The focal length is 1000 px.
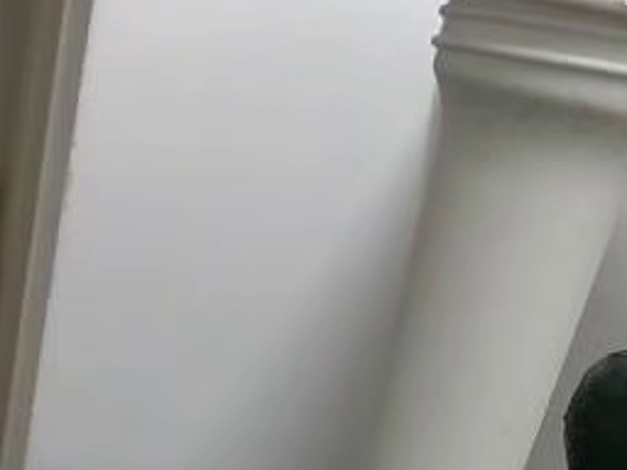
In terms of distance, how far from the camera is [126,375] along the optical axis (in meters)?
0.67

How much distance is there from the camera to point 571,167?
7.55 inches

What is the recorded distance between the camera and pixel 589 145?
7.51 inches

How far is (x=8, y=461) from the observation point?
26.81 inches

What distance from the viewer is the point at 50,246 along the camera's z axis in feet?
2.15

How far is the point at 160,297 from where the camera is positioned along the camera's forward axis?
2.180 feet

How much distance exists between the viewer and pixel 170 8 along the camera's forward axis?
628mm

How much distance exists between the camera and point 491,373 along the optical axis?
0.678 ft
